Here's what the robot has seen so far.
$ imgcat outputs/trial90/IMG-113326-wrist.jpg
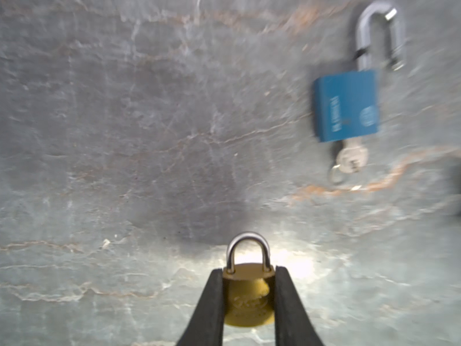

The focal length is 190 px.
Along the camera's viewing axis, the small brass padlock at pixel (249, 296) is eight centimetres out.
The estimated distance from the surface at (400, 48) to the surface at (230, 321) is seventeen centimetres.
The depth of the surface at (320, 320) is fourteen centimetres.
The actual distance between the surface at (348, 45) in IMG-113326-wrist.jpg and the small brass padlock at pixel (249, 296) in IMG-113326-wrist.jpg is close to fourteen centimetres.
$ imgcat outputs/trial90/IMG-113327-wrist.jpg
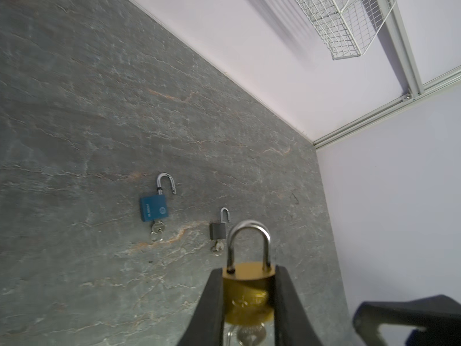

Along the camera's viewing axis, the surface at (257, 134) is fifty-nine centimetres out.
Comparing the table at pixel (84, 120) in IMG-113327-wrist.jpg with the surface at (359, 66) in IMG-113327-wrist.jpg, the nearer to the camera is the table at pixel (84, 120) in IMG-113327-wrist.jpg.
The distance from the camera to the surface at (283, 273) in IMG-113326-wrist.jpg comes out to nine centimetres.
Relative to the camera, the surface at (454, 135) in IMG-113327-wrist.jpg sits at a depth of fifty-five centimetres.
